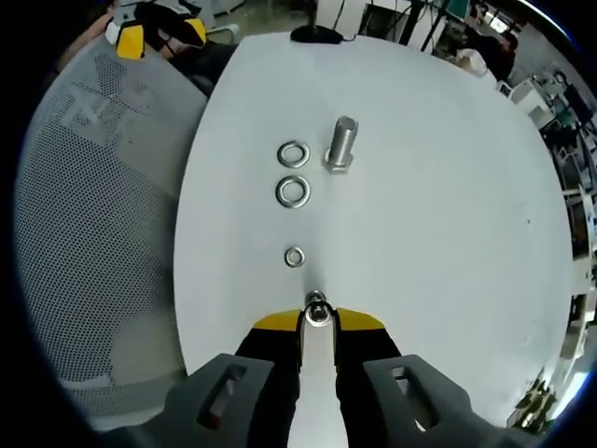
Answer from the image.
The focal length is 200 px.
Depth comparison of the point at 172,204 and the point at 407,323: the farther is the point at 172,204.
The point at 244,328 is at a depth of 165 mm.
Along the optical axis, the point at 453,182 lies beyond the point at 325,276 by 32 mm.
